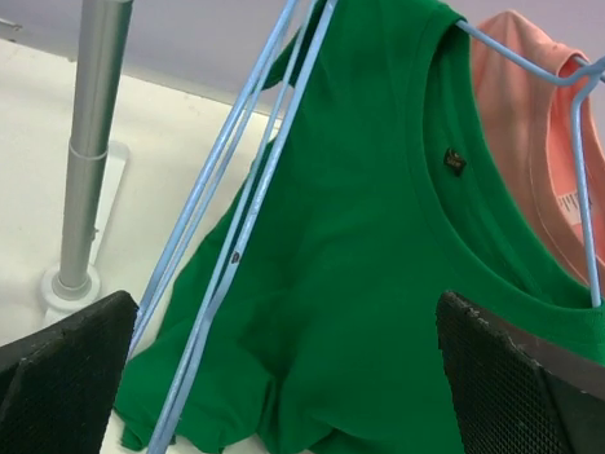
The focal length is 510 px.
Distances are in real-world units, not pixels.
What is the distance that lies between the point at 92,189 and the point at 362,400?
0.26 meters

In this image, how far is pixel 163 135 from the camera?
651 mm

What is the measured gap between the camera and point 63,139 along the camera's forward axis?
1.958ft

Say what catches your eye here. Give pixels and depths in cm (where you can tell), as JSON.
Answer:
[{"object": "t-shirt", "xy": [528, 106], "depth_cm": 39.2}, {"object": "hanger", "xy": [583, 172]}]

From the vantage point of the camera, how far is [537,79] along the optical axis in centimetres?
38.5

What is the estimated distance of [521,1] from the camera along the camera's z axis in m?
0.61

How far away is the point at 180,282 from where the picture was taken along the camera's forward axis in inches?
21.87

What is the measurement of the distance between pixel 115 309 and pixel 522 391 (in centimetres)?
10.1

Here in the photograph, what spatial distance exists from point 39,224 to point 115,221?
7.7 cm

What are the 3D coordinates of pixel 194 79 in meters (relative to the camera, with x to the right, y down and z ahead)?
(-0.152, -0.207, 0.713)

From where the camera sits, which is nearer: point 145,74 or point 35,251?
point 35,251

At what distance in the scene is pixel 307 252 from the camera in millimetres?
459

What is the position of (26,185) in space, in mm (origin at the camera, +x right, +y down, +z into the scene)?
(-303, -45, 553)

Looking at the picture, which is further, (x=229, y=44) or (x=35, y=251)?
(x=229, y=44)

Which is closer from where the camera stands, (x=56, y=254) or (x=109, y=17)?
(x=109, y=17)

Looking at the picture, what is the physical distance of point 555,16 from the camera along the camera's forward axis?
622 mm

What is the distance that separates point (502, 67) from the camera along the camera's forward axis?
0.42 metres

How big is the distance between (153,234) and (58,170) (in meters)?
0.13
